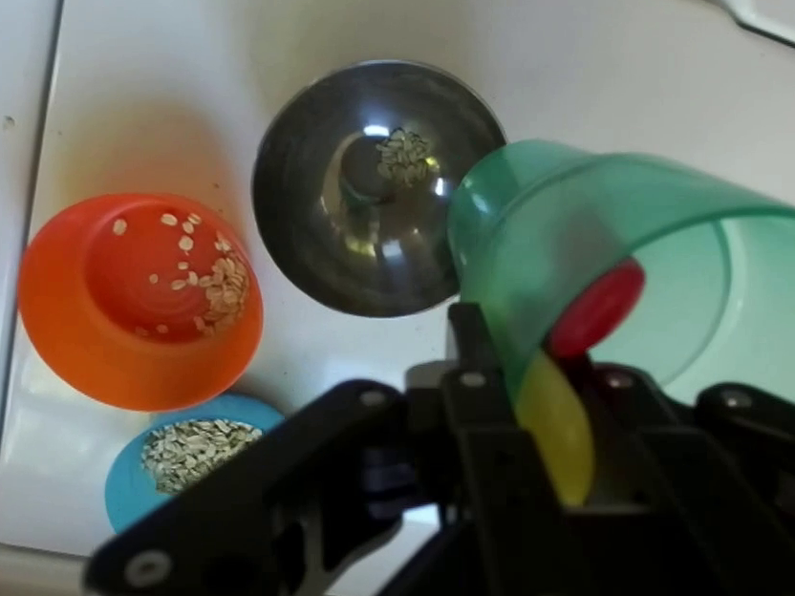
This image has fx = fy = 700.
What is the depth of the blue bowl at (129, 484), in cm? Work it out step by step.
Physical span ≈ 9.9 cm
Opposite edges: (105, 499), (251, 397)
Apparent span = √((251 - 105)² + (499 - 397)²) = 178 px
Depth = focal length × physical span / apparent span = 700 × 9.9 / 178 = 38.9 cm
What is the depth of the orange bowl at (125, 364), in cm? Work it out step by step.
Physical span ≈ 11.4 cm
Opposite edges: (140, 194), (140, 411)
Apparent span = 411 - 194 = 217 px
Depth = focal length × physical span / apparent span = 700 × 11.4 / 217 = 36.8 cm
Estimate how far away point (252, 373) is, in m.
0.417
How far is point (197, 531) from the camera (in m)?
0.089
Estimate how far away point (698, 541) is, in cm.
8.1
